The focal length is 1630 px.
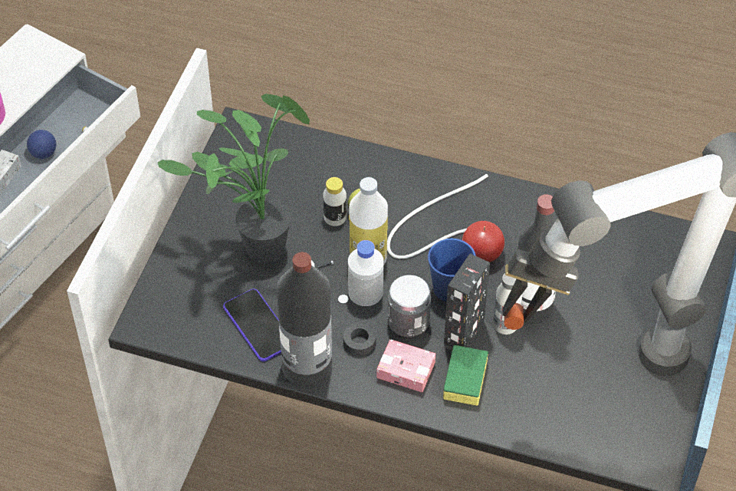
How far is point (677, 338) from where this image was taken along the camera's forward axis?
278.3 cm

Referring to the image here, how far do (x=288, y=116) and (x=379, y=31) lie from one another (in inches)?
16.06

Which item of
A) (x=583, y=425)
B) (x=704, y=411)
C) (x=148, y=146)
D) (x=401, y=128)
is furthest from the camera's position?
(x=401, y=128)

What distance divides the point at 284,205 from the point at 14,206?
84.9 cm

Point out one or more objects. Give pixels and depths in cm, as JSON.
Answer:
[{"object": "box", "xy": [466, 301], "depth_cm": 274.6}]

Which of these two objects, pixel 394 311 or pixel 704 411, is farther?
pixel 394 311

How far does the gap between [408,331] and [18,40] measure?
145.4 centimetres

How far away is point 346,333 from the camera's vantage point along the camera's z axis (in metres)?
2.870

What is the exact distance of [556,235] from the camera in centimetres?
246.4

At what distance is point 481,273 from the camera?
2.755 metres

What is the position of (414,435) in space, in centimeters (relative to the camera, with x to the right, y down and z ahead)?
(10.9, 44.6, 383.3)

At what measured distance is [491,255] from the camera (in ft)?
9.660

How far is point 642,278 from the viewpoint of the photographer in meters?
2.967

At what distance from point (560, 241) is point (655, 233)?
617mm

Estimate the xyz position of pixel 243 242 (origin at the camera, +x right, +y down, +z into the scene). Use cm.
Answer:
(-22.6, -0.6, 295.7)

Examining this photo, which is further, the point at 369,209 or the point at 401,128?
the point at 401,128

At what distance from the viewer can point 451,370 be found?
2.808 meters

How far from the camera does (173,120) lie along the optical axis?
3.040m
